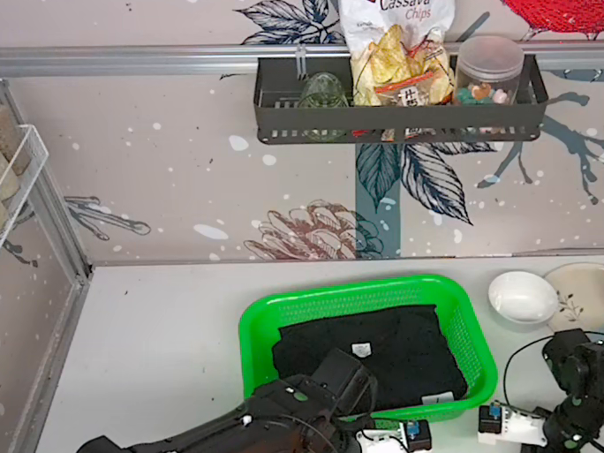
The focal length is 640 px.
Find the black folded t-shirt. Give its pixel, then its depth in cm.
(404, 358), 107.6 cm
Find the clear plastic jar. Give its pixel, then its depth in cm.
(490, 64), 83.9 cm
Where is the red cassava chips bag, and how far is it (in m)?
(401, 53), 0.840 m
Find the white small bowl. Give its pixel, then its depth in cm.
(523, 297), 113.0 cm
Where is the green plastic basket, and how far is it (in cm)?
(260, 321), 103.1 cm
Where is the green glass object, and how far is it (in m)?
(324, 87), 0.916 m
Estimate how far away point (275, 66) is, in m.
0.93
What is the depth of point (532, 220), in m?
1.25
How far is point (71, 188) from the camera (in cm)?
114.6
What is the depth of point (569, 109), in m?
1.06
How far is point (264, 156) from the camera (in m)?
1.13
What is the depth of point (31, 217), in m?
1.12
